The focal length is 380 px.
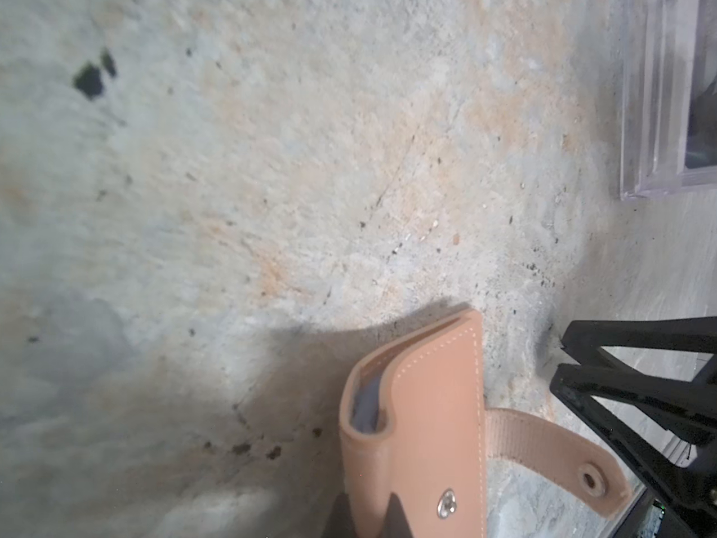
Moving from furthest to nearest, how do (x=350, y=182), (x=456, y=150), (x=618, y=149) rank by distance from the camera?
(x=618, y=149) → (x=456, y=150) → (x=350, y=182)

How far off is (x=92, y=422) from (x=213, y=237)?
36 millimetres

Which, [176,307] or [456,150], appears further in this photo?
[456,150]

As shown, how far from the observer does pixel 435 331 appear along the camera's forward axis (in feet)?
0.372

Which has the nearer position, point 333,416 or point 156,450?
point 156,450

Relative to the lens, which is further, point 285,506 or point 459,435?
point 459,435

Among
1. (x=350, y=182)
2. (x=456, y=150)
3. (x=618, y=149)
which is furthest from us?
(x=618, y=149)

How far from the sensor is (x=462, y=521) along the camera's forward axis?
5.03 inches

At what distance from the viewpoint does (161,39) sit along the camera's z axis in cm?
6.6

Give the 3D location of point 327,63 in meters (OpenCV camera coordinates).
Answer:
(-0.007, -0.042, 0.086)

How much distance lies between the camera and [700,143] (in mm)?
216

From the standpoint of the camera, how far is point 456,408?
119 mm

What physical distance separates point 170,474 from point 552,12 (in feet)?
0.607

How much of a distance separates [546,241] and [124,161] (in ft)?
0.517

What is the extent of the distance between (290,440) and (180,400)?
0.028 meters

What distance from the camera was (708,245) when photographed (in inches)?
18.27

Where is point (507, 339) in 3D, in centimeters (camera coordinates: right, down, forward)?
(6.1, 2.8, 15.2)

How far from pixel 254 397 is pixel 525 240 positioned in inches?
4.78

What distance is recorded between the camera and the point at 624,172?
8.63 inches

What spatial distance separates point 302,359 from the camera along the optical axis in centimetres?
8.9

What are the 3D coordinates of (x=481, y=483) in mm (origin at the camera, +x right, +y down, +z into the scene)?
(47, 76, 138)

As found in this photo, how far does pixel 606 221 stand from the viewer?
211 millimetres

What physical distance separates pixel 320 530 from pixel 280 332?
54mm
